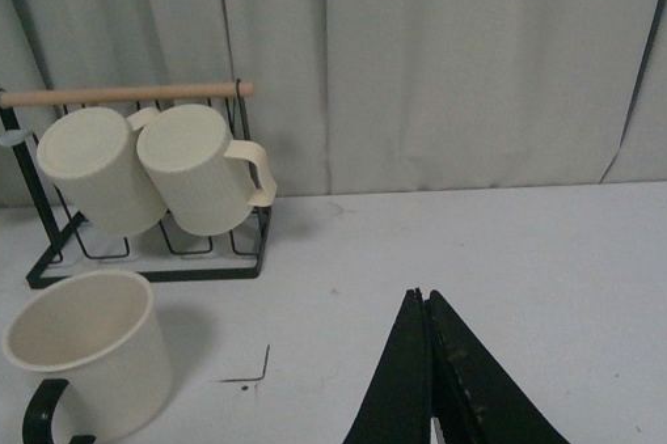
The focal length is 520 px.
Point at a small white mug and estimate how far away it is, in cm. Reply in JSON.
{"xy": [87, 156], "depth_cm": 41.7}
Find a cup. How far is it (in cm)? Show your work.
Pixel: (87, 341)
Opposite edges: (65, 279), (106, 441)
Size in pixels = √((106 − 65)² + (441 − 279)²) = 167 px
Real size ≈ 11.7 cm
Depth = focal length × real size ÷ size in pixels = 520 × 11.7 ÷ 167 = 36.4 cm
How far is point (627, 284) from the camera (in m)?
0.497
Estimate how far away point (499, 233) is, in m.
0.572
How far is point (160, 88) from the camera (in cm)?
48.2
